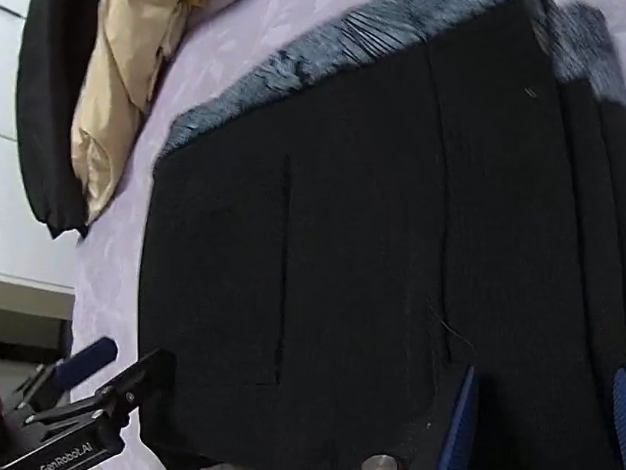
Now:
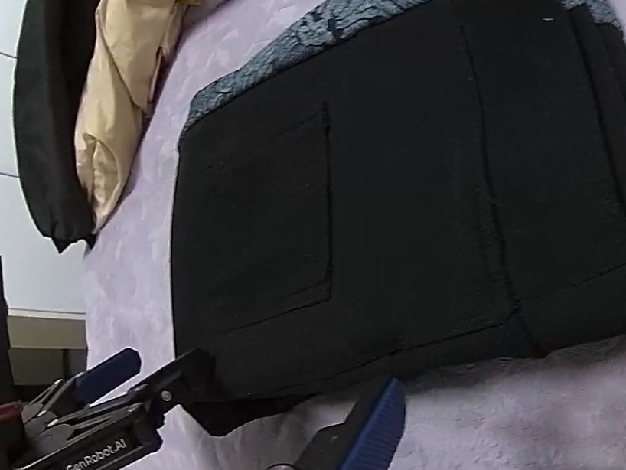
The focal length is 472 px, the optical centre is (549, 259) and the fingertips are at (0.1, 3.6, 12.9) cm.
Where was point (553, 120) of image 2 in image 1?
[527, 227]
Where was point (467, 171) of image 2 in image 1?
[422, 276]
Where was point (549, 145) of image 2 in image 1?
[518, 260]
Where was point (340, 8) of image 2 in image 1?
[308, 50]
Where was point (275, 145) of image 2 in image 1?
[236, 196]
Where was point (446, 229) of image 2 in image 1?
[395, 341]
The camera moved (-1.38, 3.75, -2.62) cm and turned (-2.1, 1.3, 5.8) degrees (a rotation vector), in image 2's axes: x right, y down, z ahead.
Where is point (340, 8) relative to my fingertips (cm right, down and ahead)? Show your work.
Match in image 1: (308, 50)
Lens distortion: large, but it mostly cancels out here
Corrected for the turn = (308, 50) rotated by (2.1, -1.3, -5.8) degrees = (269, 53)
Disparity in x = 269 - 340 = -71 px
Pixels from centre = 269 - 549 = -280 px
Depth = (focal length × move right - pixels from centre × move ahead) / disparity = (472 × (-1.38) - (-280) × (-2.62)) / (-71) = (-651.36 - 733.6) / (-71) = -1384.96 / (-71) = 19.5 cm
Right of the camera ≈ -10.5 cm
Down from the camera ≈ -12.6 cm
Offset = (right, down, depth) - fingertips = (-10.5, -12.6, 19.5) - (0.1, 3.6, 12.9) = (-10.6, -16.2, 6.6) cm
Would the fingertips close on that exact spot? no
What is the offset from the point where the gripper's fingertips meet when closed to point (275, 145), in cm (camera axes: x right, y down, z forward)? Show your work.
Match in image 1: (236, 196)
Lens distortion: too large to triangulate
Depth ≈ 20.5 cm
Right of the camera ≈ -13.9 cm
Down from the camera ≈ -5.8 cm
Offset = (right, down, depth) - fingertips = (-13.9, -5.8, 20.5) - (0.1, 3.6, 12.9) = (-14.0, -9.4, 7.6) cm
Would the fingertips close on that exact spot? no
